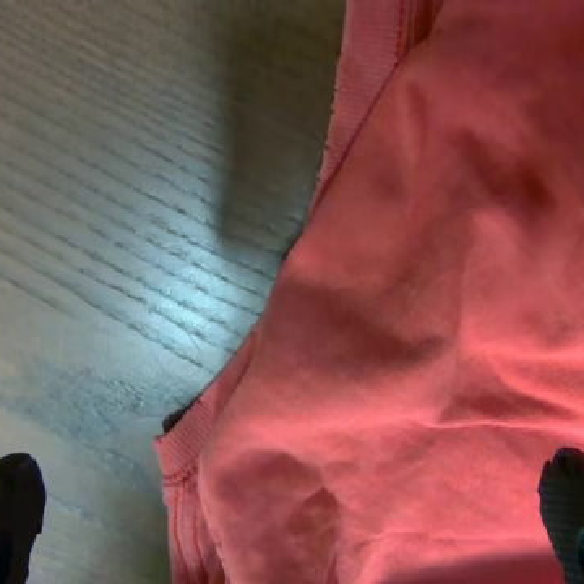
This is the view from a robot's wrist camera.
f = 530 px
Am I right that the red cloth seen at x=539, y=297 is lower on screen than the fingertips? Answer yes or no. No
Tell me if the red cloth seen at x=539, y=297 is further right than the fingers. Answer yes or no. Yes
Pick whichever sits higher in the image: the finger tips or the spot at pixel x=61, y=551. The finger tips
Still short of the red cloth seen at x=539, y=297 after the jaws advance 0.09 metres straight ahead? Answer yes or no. No
